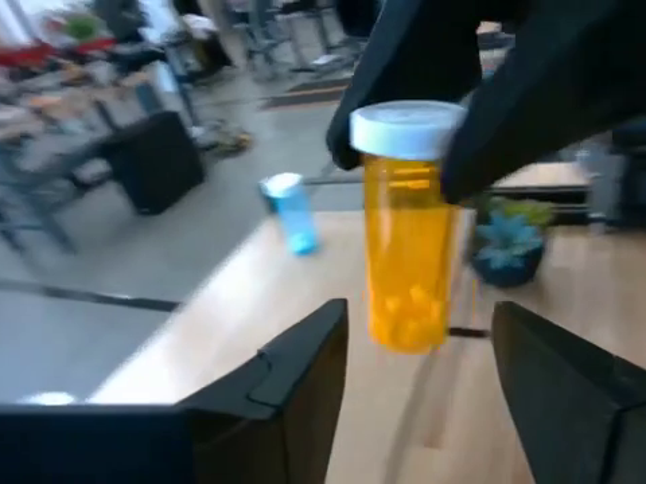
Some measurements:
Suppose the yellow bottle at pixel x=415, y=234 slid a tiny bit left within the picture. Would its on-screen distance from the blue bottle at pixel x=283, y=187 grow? no
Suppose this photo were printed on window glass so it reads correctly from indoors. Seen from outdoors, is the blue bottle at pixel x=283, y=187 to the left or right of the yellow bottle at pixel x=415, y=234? right
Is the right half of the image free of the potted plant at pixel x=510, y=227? no
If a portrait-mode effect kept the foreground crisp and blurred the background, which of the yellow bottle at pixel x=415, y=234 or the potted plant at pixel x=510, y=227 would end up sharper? the yellow bottle
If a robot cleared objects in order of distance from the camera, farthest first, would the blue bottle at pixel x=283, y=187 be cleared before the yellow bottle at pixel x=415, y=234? yes
